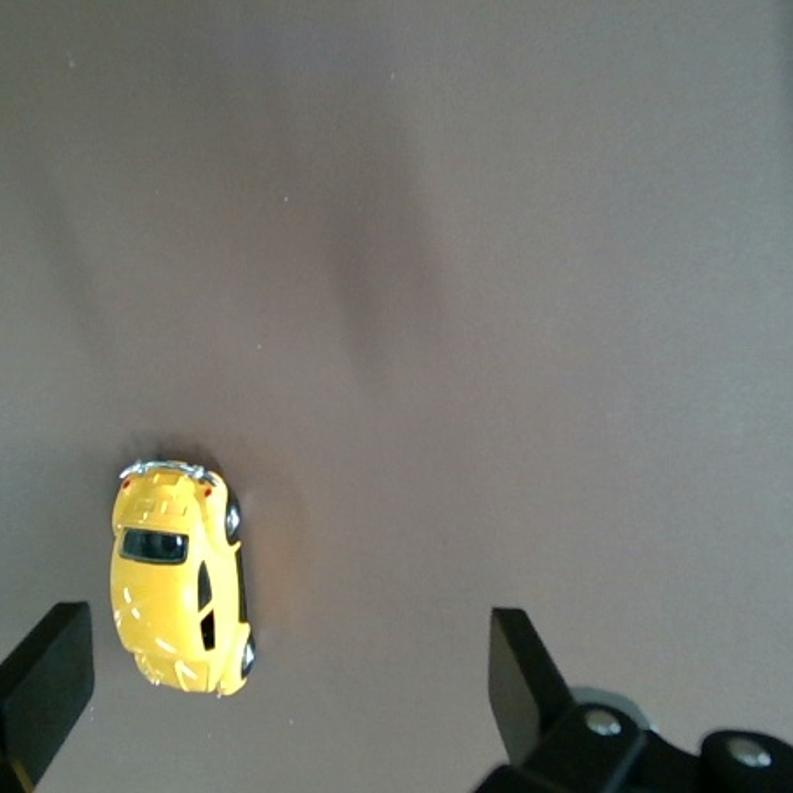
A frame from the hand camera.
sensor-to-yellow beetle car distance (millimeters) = 243
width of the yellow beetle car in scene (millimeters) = 50
